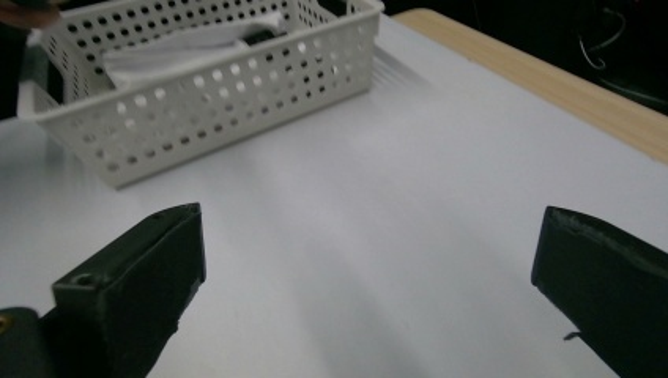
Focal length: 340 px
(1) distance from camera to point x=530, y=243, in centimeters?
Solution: Close to 22.6 centimeters.
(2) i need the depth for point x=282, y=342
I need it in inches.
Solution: Roughly 7.9 inches.
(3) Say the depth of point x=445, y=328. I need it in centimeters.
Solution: About 19.3 centimeters.
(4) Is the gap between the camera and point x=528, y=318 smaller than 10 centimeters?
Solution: no
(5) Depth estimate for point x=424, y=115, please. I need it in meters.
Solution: Its depth is about 0.332 meters.
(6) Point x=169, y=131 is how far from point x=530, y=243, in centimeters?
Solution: I get 28.5 centimeters.
